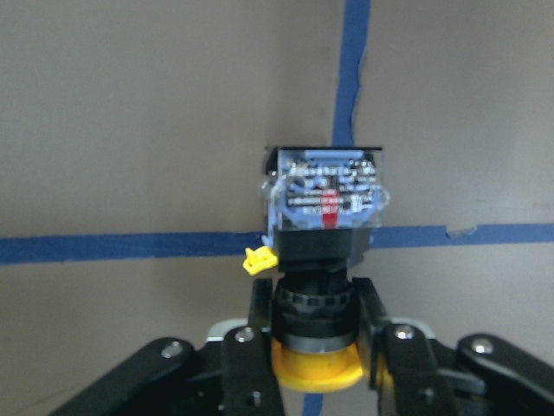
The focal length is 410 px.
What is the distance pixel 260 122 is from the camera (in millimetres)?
147

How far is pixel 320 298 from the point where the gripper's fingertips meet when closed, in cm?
3.7

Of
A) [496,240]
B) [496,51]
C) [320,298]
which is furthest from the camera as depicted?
[496,240]

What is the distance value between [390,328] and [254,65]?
9.8cm

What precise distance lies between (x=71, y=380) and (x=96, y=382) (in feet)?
0.21

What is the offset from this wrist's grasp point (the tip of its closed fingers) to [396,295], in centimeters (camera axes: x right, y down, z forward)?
(3.9, 0.1, 2.2)

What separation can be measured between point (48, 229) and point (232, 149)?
66 millimetres

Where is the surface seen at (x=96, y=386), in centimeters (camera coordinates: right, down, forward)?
(-4.3, 4.2, 9.4)

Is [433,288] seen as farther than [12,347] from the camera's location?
Yes

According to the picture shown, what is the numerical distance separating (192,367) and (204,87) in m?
0.09

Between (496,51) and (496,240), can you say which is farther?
(496,240)

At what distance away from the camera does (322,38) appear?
148 millimetres

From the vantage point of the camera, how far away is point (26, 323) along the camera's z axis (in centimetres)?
13.6

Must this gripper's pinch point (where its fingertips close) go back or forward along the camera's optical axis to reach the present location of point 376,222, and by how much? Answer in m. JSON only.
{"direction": "back", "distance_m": 0.039}

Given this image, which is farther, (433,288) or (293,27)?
(433,288)

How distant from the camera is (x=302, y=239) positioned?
11.9cm

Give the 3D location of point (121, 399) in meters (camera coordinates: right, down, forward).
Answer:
(-0.035, 0.042, 0.088)

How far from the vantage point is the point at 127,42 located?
0.13 metres

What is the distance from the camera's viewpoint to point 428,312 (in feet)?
0.62

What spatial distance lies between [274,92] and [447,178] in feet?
0.28

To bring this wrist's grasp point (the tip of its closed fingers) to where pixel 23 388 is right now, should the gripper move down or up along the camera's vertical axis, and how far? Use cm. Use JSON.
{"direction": "down", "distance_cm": 2.6}

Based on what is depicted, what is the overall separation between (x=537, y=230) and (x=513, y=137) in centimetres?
5.0

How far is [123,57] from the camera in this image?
129 mm

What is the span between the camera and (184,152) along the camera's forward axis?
0.467 feet

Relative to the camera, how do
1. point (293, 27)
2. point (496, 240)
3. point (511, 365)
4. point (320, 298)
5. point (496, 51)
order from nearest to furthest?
1. point (511, 365)
2. point (320, 298)
3. point (293, 27)
4. point (496, 51)
5. point (496, 240)

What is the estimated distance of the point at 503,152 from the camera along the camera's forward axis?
18.0cm

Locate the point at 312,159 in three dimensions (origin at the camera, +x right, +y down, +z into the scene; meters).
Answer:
(0.008, -0.013, 0.115)
